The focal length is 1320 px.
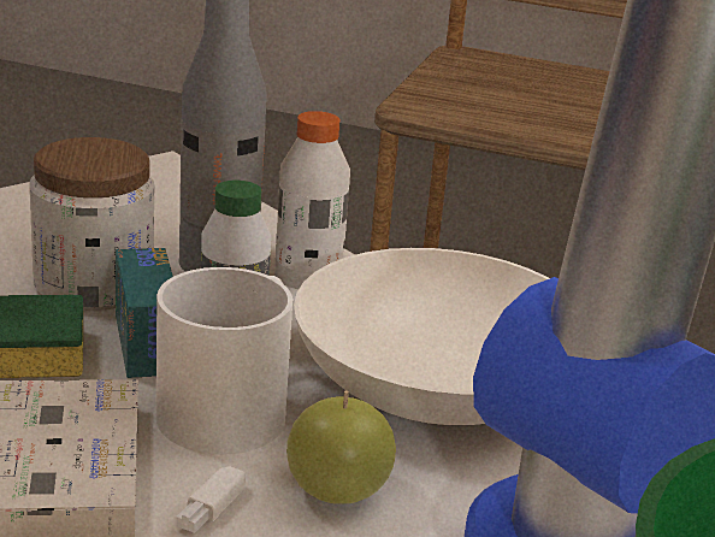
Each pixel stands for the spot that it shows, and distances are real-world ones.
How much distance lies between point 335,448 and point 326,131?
0.295m

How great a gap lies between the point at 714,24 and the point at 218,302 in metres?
0.378

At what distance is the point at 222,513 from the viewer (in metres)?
0.724

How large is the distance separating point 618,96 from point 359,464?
252mm

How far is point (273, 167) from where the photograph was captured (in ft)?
9.686

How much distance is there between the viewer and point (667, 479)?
9.15 inches

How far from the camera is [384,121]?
1.959m

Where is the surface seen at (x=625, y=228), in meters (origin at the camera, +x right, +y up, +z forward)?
(0.119, 0.018, 0.582)

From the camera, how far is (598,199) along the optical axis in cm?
59.0

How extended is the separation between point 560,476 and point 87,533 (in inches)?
9.92

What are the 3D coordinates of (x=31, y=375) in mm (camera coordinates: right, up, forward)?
(-205, -67, 832)

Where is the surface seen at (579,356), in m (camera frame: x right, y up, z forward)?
(0.103, -0.041, 0.609)

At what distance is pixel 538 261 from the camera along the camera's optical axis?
8.594 feet

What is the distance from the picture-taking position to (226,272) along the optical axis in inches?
31.79

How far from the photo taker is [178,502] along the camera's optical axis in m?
0.730

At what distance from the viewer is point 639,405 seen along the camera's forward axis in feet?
1.915
